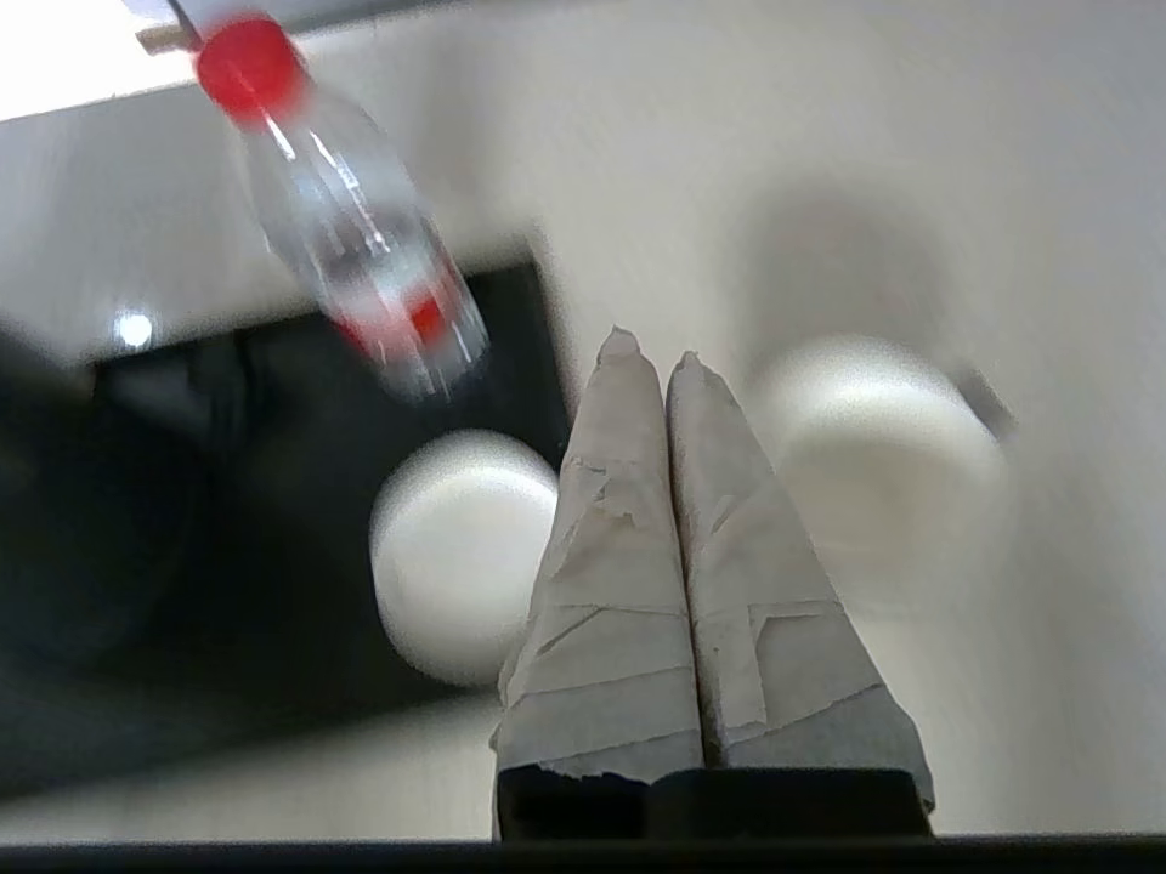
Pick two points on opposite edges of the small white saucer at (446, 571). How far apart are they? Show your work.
Actual size ~ 12.3 cm
Edges: (417, 669), (488, 431)
Apparent size = sqrt((488 - 417)**2 + (669 - 431)**2) = 248 px
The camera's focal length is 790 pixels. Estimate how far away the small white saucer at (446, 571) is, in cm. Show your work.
Distance from the camera = focal length * actual size / apparent size = 790 * 12.3 / 248 = 39.2 cm
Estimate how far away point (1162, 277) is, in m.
0.40
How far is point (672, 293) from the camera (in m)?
0.43
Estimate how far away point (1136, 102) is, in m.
0.44
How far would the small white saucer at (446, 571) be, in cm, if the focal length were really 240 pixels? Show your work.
Distance from the camera = focal length * actual size / apparent size = 240 * 12.3 / 248 = 11.9 cm
